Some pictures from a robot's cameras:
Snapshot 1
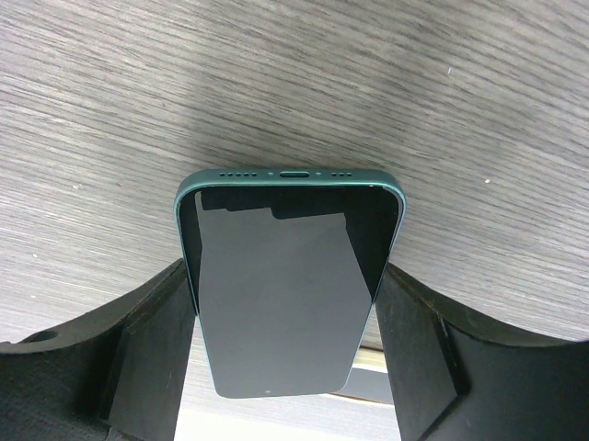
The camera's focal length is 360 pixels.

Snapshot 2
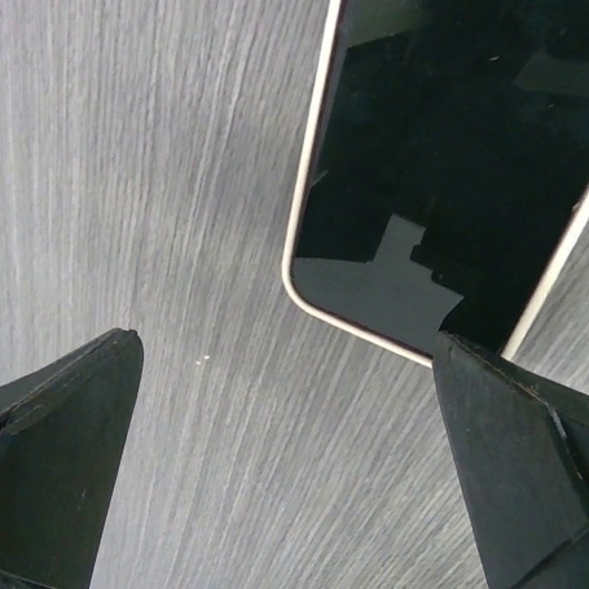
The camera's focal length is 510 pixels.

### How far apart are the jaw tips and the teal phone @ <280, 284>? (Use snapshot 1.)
around 1.7 centimeters

